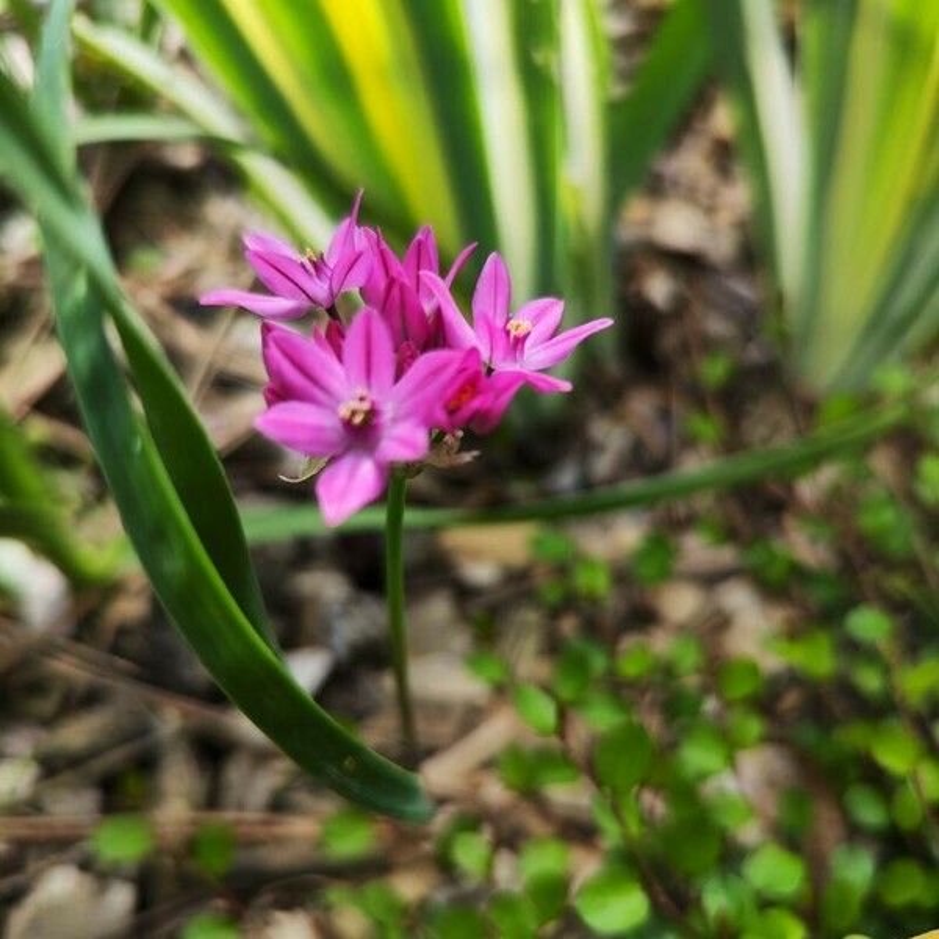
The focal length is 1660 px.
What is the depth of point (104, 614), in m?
0.304
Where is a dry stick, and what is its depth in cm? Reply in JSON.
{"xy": [169, 701], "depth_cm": 29.4}
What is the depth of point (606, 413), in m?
0.353
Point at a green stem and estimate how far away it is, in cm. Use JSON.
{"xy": [398, 604], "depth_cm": 23.5}
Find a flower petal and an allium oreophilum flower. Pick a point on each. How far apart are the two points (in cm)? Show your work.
Flower petal: at (492, 309), depth ≈ 21.5 cm
Allium oreophilum flower: at (388, 354), depth ≈ 19.9 cm
Gap across the image ≈ 1.4 cm
Depth gap = 21.5 − 19.9 = 1.6 cm
Distance = √(gap across the image² + depth gap²) = √(1.4² + 1.6²) = 2.1 cm
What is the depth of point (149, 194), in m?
0.372
